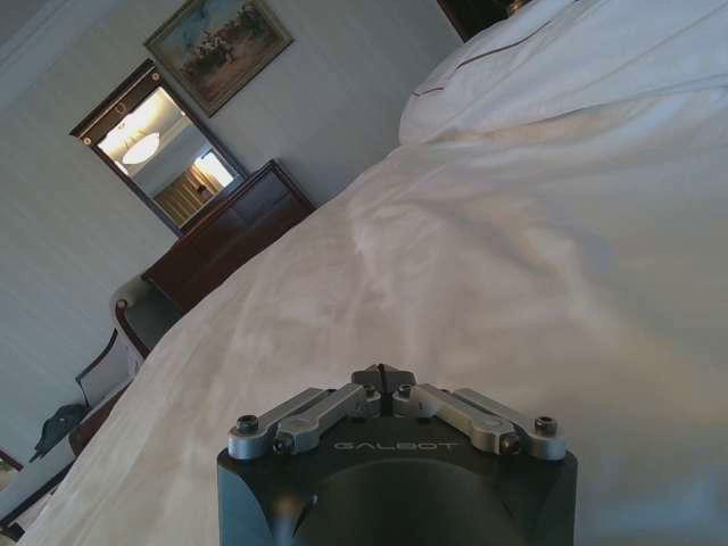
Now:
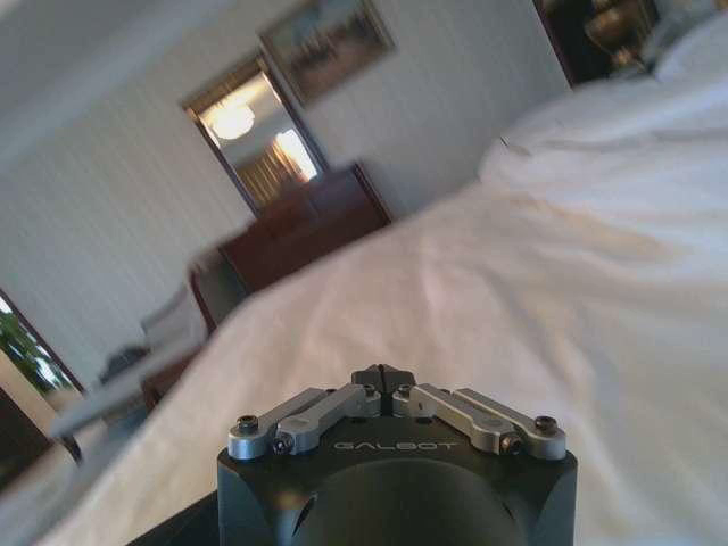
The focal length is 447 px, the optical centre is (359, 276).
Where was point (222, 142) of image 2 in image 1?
[130, 169]
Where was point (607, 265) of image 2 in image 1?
[553, 153]
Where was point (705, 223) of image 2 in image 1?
[660, 53]
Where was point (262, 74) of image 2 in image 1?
[160, 89]
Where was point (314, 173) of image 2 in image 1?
[234, 182]
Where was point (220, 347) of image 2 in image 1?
[148, 374]
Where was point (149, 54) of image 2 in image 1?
[24, 84]
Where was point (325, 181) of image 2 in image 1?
[246, 186]
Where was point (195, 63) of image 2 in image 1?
[80, 87]
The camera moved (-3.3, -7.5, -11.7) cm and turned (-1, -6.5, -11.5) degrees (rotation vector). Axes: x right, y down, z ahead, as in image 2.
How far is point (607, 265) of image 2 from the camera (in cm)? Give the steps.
Match in image 1: (553, 153)
Lens distortion: small
Without the rotation = (553, 153) rotated by (1, 6.5, 11.5) degrees = (641, 186)
Shift in y = 186 - 265 = -79 px
Pixels from centre = 186 - 276 = -90 px
Depth = (focal length × move down - pixels from centre × move ahead) / shift = (447 × (-7.5) - (-90) × (-11.7)) / (-79) = (-3352.5 - 1053) / (-79) = -4405.5 / (-79) = 55.8 cm
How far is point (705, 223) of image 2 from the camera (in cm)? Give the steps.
Match in image 1: (660, 53)
Lens distortion: small
Without the rotation = (660, 53) rotated by (1, 6.5, 11.5) degrees = (788, 98)
Shift in y = 98 - 223 = -125 px
Pixels from centre = 98 - 276 = -178 px
Depth = (focal length × move down - pixels from centre × move ahead) / shift = (447 × (-7.5) - (-178) × (-11.7)) / (-125) = (-3352.5 - 2082.6) / (-125) = -5435.1 / (-125) = 43.5 cm
